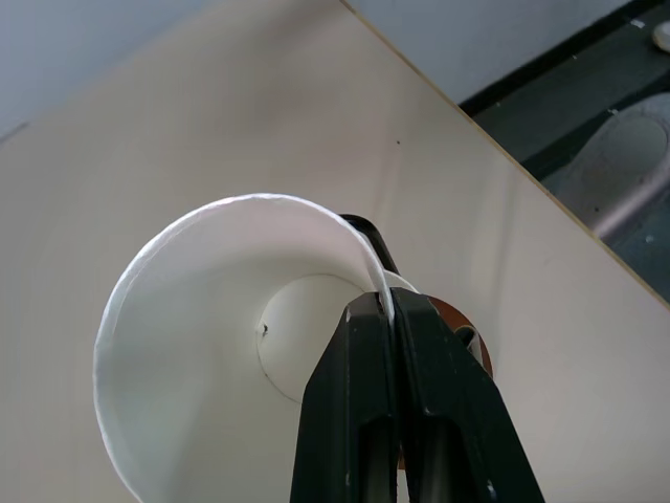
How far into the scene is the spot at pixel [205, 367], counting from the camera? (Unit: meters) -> 0.129 m
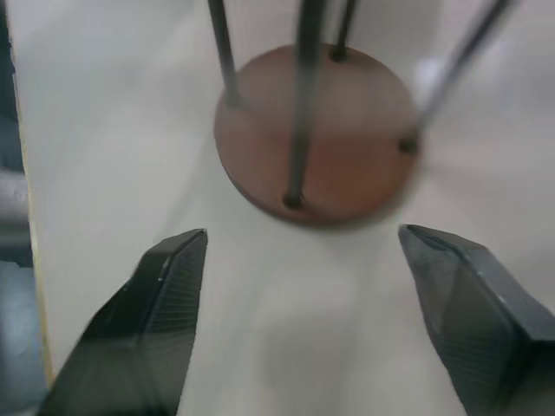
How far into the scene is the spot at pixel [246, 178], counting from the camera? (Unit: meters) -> 0.157 m
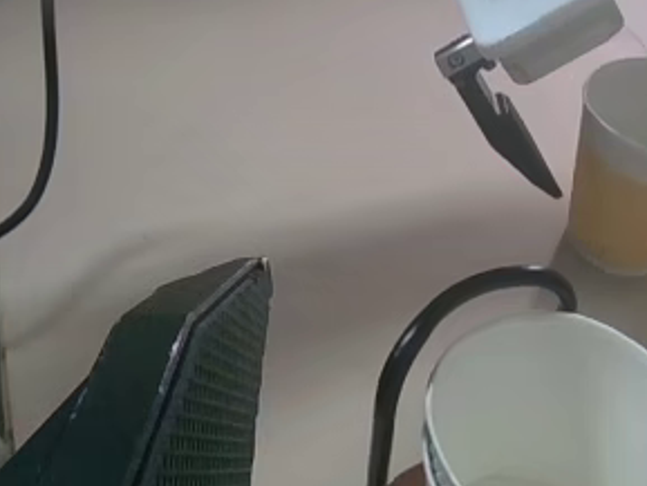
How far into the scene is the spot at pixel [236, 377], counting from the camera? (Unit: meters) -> 0.091 m
